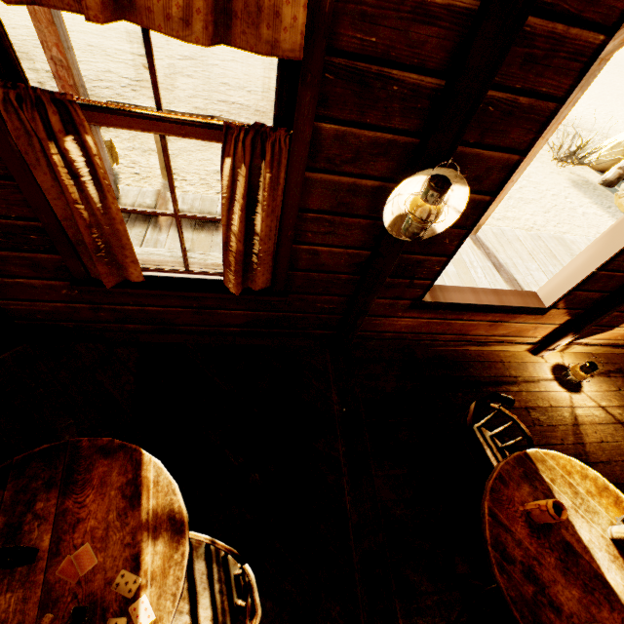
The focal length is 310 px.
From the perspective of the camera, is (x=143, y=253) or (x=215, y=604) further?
(x=143, y=253)

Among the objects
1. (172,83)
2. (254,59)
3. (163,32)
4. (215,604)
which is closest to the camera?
(163,32)

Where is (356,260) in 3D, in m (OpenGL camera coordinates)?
(0.32, 0.36, -2.22)

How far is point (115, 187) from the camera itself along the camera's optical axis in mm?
3789

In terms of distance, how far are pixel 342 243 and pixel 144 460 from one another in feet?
5.48

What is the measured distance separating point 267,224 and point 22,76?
3.95 feet

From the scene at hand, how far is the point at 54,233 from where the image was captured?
5.94 feet

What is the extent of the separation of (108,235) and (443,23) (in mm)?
1958

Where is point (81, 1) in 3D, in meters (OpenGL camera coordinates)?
(-0.74, 1.00, -1.01)

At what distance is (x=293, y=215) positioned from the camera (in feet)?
6.06

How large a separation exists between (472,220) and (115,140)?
600 centimetres

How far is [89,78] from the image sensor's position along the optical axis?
6.55 meters

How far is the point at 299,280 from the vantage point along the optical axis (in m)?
2.34

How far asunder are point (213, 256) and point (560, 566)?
3.18 m

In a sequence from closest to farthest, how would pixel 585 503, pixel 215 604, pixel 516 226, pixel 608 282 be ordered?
pixel 215 604 < pixel 585 503 < pixel 608 282 < pixel 516 226

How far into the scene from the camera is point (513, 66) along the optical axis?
1.36 m

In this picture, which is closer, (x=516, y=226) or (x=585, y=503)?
(x=585, y=503)

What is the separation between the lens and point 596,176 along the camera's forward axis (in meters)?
8.48

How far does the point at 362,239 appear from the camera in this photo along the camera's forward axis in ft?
6.78

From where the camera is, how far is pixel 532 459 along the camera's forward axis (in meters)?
1.92

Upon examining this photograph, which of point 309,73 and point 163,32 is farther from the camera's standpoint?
point 309,73

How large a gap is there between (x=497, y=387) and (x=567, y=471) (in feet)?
4.33

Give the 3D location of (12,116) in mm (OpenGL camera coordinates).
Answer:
(-1275, 832, -1327)
